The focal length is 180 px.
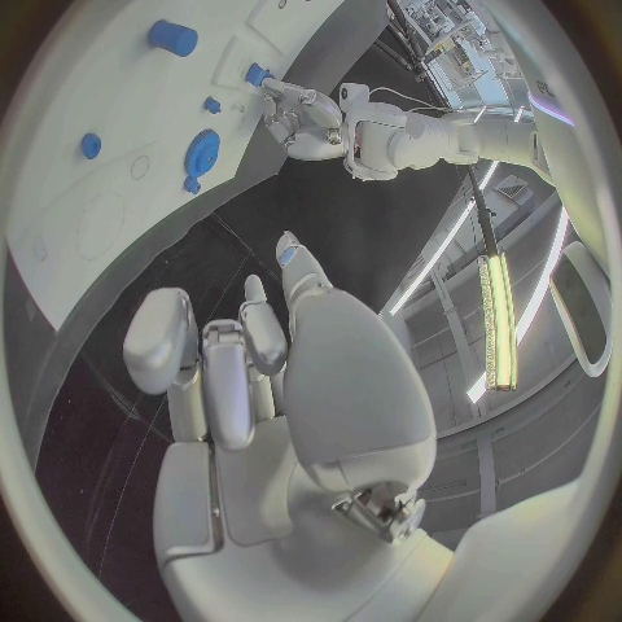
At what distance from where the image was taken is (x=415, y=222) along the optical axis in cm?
105.9

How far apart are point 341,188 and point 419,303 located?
264.0 cm

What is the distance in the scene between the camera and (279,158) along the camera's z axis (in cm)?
56.7

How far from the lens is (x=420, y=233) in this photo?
1101 mm

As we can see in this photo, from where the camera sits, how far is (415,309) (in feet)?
9.037

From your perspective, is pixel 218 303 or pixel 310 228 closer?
pixel 218 303

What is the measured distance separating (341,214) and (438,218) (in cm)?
81.1

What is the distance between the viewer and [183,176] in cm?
18.8

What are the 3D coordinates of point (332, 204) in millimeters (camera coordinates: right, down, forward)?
(164, -513, 971)

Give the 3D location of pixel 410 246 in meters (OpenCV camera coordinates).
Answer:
(0.785, -0.383, 1.140)

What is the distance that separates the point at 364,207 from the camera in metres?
0.997

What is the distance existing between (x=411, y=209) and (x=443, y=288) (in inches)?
66.18

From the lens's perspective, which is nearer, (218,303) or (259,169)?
(259,169)

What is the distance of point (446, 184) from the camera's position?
941mm

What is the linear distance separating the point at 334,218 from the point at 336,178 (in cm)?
19.8

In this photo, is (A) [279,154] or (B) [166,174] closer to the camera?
(B) [166,174]

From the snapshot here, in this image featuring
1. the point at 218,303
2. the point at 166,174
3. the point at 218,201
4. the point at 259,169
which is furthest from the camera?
the point at 218,303

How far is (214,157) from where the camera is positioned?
0.198 meters

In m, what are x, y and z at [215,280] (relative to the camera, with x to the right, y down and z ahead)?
(-0.457, -0.123, 0.821)

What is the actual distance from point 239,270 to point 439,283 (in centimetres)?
270.9

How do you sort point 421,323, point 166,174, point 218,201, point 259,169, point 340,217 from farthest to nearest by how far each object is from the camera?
point 421,323
point 340,217
point 259,169
point 218,201
point 166,174

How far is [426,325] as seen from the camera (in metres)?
2.479

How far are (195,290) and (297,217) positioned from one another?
25.85 inches
